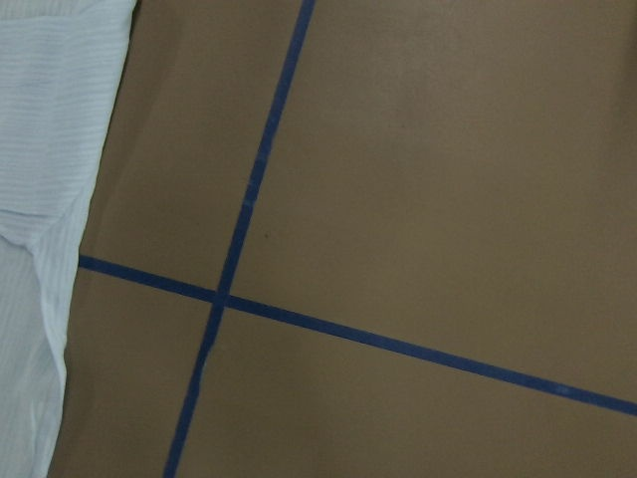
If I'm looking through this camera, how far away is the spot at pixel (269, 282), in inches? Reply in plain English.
The camera is separated from the spot at pixel (269, 282) by 14.2 in.
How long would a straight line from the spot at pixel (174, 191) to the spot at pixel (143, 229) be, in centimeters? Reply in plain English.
A straight line from the spot at pixel (174, 191) to the spot at pixel (143, 229) would be 3.8 cm long.
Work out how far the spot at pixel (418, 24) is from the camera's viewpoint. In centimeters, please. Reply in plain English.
From where the picture was taken, the spot at pixel (418, 24) is about 36.6 cm away.
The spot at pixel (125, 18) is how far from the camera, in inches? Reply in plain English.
Along the camera's viewing axis, the spot at pixel (125, 18) is 13.3 in out.
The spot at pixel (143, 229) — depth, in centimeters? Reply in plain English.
The camera is separated from the spot at pixel (143, 229) by 35.9 cm.
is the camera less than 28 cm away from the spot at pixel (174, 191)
No
